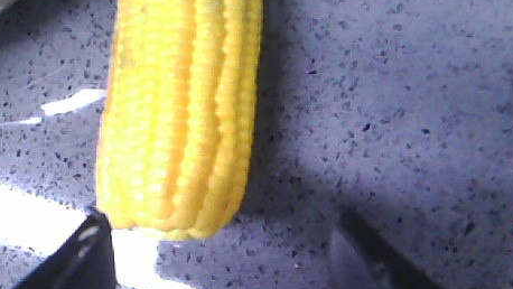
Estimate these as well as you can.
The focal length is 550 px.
- sideways offset of the corn at pixel (178, 114) from fingertips: 1 cm left.
- forward reach from the gripper tips to the corn at pixel (178, 114): 5 cm.
- Wrist image vertical direction from the gripper's centerline for the corn at pixel (178, 114): Up.
